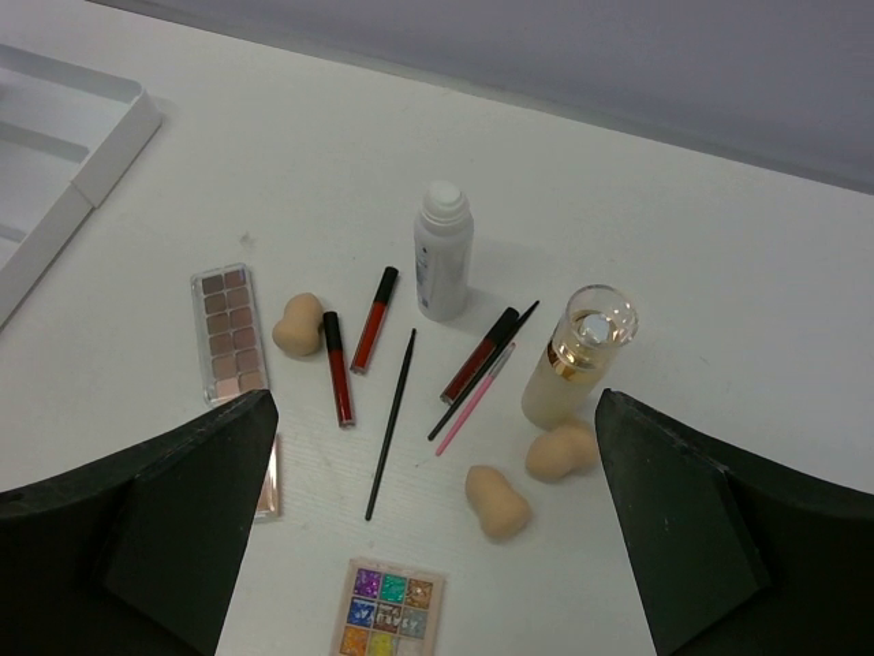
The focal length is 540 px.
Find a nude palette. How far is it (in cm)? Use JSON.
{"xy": [228, 331], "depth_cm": 47.3}
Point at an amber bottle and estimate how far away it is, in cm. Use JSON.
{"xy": [581, 358], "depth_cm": 32.1}
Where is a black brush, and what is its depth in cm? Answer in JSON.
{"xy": [391, 424], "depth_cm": 44.0}
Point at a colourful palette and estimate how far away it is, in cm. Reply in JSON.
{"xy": [389, 611], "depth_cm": 37.9}
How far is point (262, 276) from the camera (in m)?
0.50
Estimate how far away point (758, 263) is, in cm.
50.8
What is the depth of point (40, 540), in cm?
6.3
